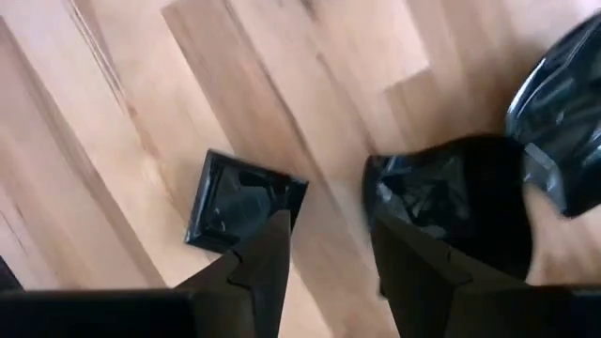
(1) Going by the photo, to move the square black plate located at (245,191) to where the wavy-edged black dish located at (554,114) is, would you go right or left?
Solution: right
(2) In the frame, which way do you look from the square black plate located at (245,191) to find the wavy-edged black dish located at (554,114): down or up?
Solution: up
